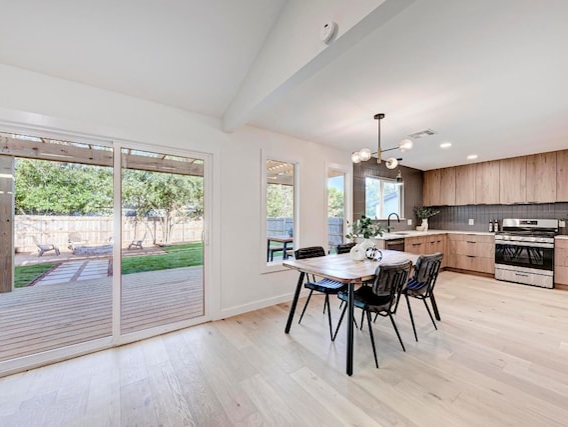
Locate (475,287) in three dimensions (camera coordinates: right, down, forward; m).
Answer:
(3.24, 1.25, 4.43)

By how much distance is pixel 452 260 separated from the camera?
18.2ft

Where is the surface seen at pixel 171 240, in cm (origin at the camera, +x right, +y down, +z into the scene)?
(-130, 31, 298)

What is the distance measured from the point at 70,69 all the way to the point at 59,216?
1.27 m

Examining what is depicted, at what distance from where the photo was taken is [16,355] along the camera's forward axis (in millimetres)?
2213

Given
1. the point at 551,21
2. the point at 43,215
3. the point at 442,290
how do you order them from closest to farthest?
1. the point at 551,21
2. the point at 43,215
3. the point at 442,290

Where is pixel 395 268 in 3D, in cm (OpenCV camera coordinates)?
(94, 46, 220)

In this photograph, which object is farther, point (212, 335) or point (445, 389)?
point (212, 335)

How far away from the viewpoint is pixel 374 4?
1.29 m

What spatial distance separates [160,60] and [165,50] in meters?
0.12

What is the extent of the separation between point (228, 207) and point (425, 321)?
8.83 feet

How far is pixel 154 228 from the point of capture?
285 centimetres

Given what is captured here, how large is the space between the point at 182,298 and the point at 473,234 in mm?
5530

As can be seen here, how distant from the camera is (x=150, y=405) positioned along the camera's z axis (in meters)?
1.76

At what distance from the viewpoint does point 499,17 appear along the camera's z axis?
1.61 m

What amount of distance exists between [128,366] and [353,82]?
3.13m

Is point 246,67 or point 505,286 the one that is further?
point 505,286

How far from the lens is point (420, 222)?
6208 mm

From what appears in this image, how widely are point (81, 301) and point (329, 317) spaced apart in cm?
304

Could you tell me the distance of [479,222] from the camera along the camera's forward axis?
569cm

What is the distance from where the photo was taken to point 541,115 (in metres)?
3.04

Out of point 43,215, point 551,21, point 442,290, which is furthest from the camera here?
point 442,290

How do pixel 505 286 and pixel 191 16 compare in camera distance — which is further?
pixel 505 286
